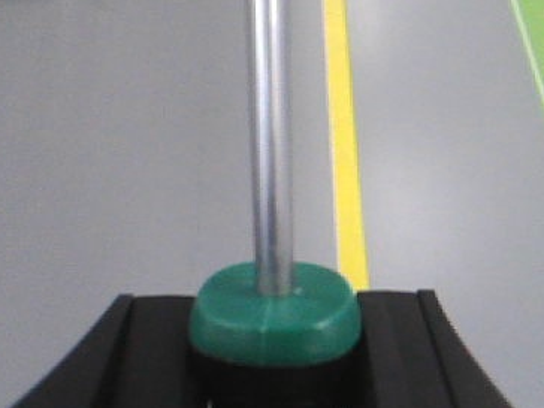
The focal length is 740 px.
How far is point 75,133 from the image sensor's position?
1.49m

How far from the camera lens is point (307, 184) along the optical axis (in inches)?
58.79

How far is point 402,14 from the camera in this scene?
186.2 centimetres

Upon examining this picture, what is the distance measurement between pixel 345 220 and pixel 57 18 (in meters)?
0.81

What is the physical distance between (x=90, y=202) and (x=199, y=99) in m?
0.35

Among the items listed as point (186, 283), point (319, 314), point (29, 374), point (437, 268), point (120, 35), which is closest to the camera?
point (319, 314)

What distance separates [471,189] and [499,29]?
558mm

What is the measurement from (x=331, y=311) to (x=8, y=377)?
47.35 inches

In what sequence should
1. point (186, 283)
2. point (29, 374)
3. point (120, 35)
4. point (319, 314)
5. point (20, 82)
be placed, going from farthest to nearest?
point (120, 35) > point (20, 82) > point (186, 283) > point (29, 374) > point (319, 314)

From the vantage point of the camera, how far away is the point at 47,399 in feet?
0.31

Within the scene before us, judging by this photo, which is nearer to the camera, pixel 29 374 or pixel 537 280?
pixel 29 374

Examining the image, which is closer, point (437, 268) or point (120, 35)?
point (437, 268)

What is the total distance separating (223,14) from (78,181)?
59.2 cm

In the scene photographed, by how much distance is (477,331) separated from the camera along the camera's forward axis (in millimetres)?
1355

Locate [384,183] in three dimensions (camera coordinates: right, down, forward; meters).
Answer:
(0.234, -0.043, 1.531)

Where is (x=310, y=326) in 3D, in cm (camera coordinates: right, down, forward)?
(0.5, 1.7, 10.3)

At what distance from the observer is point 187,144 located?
151.7cm

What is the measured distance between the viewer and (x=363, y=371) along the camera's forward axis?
105 millimetres

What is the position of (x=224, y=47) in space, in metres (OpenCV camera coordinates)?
(-0.110, -0.365, 1.700)

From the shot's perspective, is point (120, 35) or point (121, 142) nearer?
point (121, 142)

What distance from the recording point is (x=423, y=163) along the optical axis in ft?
5.17

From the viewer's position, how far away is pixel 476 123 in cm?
167.0

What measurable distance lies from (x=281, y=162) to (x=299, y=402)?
0.03 meters
